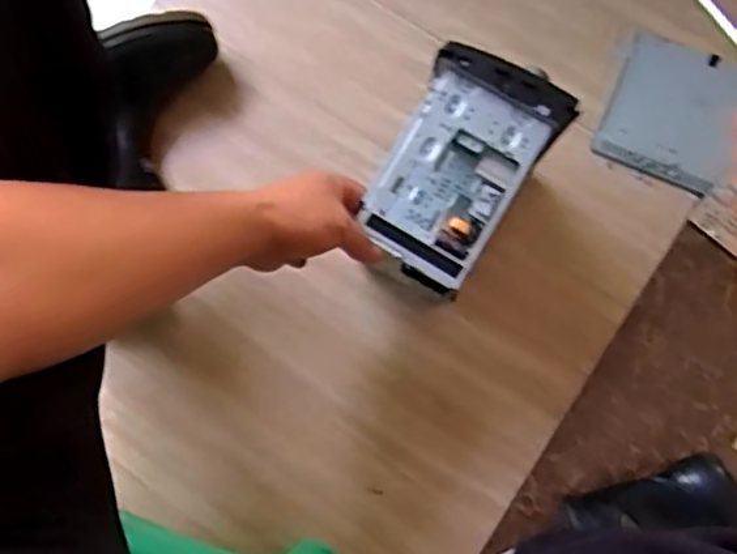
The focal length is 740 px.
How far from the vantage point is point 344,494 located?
71.5 cm

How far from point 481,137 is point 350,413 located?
0.303 metres

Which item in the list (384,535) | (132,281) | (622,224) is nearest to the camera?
(132,281)

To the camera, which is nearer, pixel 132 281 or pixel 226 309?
pixel 132 281

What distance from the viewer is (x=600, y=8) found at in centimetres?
84.2

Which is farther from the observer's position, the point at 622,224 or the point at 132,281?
the point at 622,224

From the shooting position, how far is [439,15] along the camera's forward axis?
2.792ft

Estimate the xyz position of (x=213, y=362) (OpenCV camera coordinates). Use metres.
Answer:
(-0.157, 0.087, 0.751)

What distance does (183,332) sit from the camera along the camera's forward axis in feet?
2.472

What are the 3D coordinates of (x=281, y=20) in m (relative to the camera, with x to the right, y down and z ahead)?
(-0.105, -0.309, 0.890)

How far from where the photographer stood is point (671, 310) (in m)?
0.756

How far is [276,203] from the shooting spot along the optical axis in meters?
0.503

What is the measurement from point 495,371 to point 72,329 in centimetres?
47.1

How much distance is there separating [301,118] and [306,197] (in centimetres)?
27.1

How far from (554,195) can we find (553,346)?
0.163m

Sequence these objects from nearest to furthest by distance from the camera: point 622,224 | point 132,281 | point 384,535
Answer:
point 132,281
point 384,535
point 622,224

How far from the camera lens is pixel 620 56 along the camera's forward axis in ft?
2.681

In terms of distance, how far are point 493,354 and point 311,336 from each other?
0.606ft

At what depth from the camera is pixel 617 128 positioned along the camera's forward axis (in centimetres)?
79.4

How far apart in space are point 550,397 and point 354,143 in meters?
0.329

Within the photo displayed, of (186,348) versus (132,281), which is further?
(186,348)

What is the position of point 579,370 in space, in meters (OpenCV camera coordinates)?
(0.212, 0.094, 0.741)

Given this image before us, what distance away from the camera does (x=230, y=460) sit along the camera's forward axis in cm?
72.7
